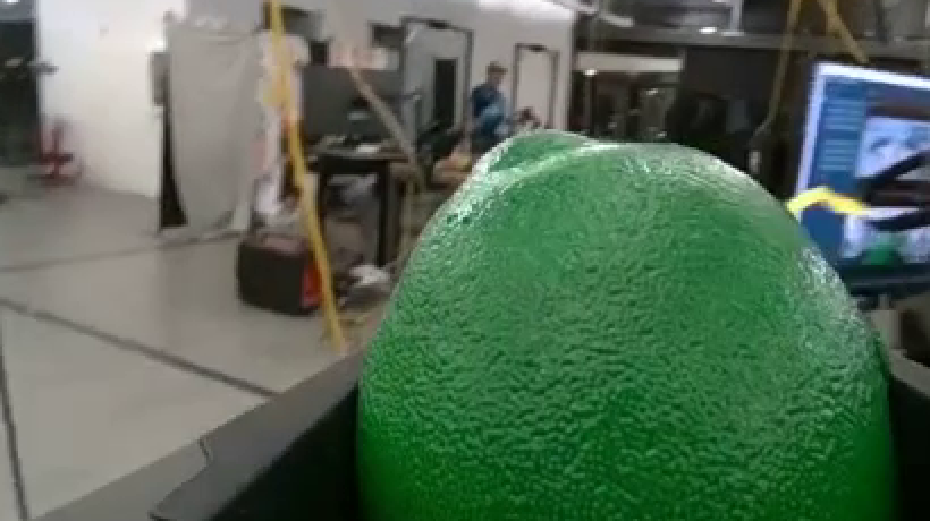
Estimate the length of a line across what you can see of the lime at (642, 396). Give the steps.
Physical size ~ 6.3 cm
Opposite edges: (359, 396), (888, 396)
Size in pixels = 888 - 359 = 529 px
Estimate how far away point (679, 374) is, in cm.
7.7
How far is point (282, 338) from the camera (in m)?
3.865
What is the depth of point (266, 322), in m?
4.068
